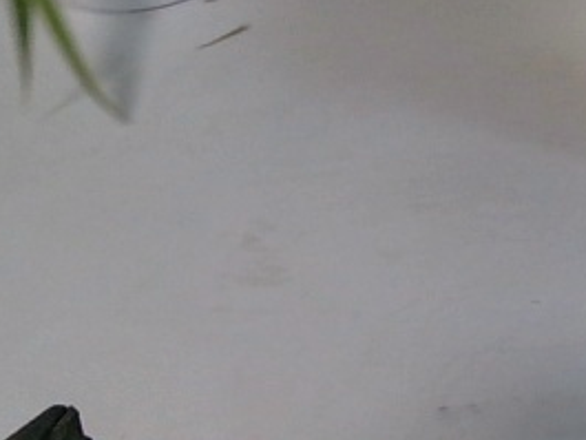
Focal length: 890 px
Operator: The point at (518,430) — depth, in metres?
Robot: 0.310
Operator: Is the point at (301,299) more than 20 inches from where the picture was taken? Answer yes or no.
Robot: No.
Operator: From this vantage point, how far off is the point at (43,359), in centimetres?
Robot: 38.5
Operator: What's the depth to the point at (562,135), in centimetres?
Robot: 39.4
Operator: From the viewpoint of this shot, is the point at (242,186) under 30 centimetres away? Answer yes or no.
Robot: No.
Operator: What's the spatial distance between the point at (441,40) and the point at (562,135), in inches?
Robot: 3.8
